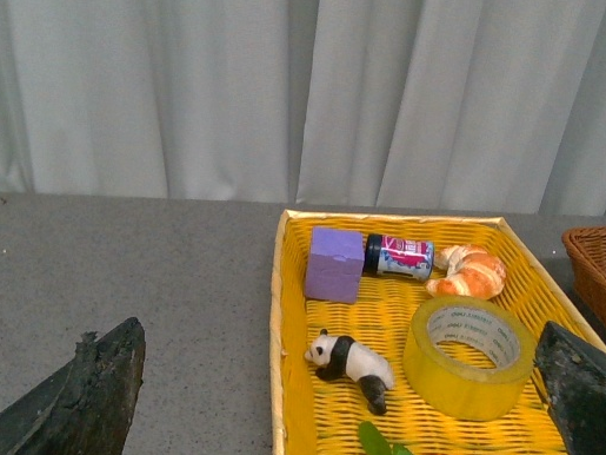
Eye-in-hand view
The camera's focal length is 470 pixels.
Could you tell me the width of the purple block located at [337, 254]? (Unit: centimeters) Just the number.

5.6

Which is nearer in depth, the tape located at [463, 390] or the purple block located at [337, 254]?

tape

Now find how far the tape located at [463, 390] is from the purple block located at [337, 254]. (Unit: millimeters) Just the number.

183

